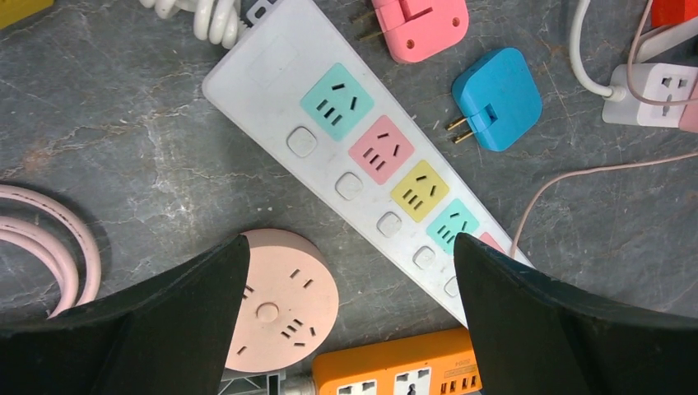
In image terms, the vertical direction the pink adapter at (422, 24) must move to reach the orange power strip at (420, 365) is down.
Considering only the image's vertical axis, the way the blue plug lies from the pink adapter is down.
